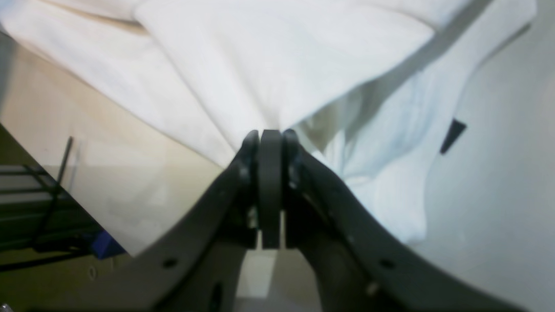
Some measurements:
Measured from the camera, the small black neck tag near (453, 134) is 160 millimeters away.
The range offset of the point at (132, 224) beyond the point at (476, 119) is 90 millimeters.
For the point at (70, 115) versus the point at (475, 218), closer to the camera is the point at (475, 218).
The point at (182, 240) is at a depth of 65 millimeters.
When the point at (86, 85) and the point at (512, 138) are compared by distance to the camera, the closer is the point at (512, 138).
